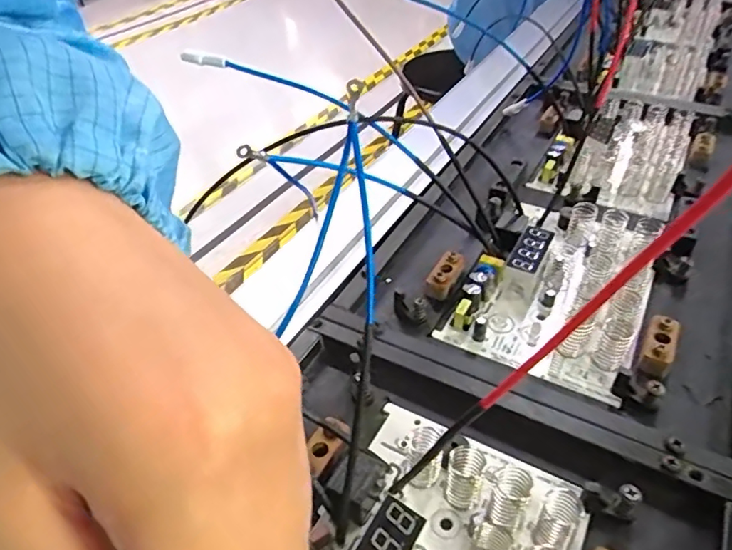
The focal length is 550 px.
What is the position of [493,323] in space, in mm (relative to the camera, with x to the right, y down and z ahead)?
(67, 25, 287)

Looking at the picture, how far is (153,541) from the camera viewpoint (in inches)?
3.37

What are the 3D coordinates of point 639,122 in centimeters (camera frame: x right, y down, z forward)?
(21.9, -12.2, 43.8)

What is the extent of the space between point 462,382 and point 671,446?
0.279 feet

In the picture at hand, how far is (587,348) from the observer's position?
0.272m

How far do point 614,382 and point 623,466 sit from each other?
0.154 ft

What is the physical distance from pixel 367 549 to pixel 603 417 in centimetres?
11.6

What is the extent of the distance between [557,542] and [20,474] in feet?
0.587

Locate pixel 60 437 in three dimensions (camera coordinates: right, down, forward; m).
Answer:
(-0.051, 0.027, 0.090)

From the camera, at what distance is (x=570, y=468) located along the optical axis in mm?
221

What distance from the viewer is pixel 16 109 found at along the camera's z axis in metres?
0.128

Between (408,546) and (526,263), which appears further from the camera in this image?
(526,263)

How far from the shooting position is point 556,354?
10.68 inches

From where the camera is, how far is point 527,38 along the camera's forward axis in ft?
1.745

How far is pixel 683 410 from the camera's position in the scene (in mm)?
241

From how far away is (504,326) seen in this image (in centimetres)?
28.4

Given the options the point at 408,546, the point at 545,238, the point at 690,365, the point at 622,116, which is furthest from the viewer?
the point at 622,116

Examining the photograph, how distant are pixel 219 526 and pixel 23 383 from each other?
42mm

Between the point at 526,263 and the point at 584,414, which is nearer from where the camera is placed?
the point at 584,414

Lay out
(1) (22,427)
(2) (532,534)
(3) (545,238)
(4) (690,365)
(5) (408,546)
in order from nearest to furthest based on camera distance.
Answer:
(1) (22,427) < (5) (408,546) < (2) (532,534) < (4) (690,365) < (3) (545,238)

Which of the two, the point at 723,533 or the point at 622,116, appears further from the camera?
the point at 622,116

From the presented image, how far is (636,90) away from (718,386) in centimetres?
36.5

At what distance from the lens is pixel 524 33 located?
1.766 ft
